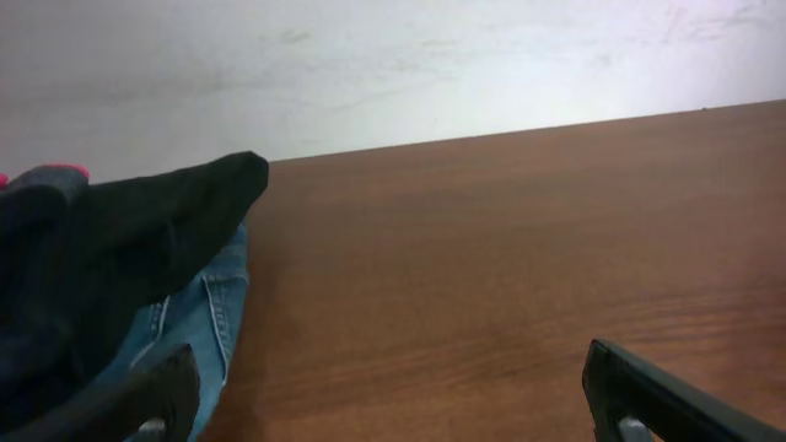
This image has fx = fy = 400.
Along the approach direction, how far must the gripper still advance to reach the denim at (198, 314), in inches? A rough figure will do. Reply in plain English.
Depth-wise, along the approach, the denim at (198, 314) lies in front of the fingers by 7 in.
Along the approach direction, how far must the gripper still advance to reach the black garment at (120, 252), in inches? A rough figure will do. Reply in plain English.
Depth-wise, along the approach, the black garment at (120, 252) lies in front of the fingers by 6 in.
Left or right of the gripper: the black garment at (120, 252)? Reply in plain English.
Relative to my fingers, the black garment at (120, 252) is on my left.
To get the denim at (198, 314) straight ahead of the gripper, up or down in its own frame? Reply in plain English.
In the gripper's frame, the vertical direction toward the denim at (198, 314) is down.
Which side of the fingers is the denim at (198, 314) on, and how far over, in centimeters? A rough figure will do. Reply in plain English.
Measured sideways from the fingers, the position of the denim at (198, 314) is 15 cm left.
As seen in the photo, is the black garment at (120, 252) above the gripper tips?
Yes.
